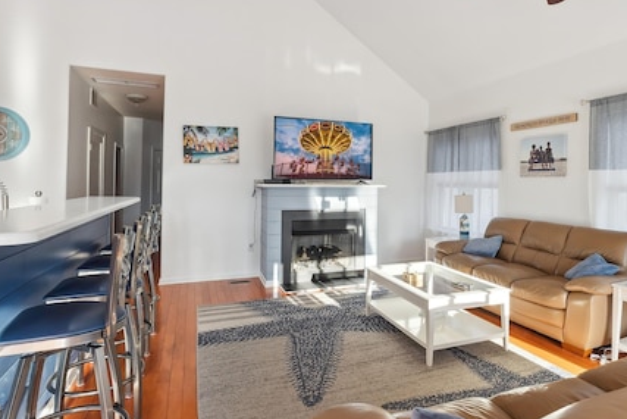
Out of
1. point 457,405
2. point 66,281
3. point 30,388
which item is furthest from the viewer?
point 66,281

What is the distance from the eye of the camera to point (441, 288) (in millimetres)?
3198

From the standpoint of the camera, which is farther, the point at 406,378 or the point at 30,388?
the point at 406,378

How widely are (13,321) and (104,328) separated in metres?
0.31

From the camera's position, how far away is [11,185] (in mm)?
4441

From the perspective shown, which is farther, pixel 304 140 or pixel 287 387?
pixel 304 140

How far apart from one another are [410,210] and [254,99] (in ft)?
9.28

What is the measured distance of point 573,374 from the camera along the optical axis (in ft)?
8.24

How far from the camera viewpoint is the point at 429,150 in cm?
592

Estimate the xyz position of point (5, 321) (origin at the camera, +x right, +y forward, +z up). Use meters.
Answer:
(-1.30, 1.91, -0.47)

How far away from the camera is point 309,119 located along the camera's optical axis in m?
5.14

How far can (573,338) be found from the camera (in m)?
2.78

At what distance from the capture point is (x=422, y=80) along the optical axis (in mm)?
5500

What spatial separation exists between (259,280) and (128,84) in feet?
9.70

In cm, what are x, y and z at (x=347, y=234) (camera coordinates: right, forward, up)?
(48, 521, -31)

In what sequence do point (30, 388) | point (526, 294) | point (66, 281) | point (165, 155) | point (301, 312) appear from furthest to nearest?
point (165, 155) → point (301, 312) → point (526, 294) → point (66, 281) → point (30, 388)

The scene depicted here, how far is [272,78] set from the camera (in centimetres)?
519

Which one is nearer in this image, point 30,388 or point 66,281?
point 30,388

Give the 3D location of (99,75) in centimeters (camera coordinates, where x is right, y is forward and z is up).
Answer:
(-244, 482, 157)

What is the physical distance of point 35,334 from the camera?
1.50 m

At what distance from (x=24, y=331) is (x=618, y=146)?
4.14m

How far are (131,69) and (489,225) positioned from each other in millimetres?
4505

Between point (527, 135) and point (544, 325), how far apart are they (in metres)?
2.17
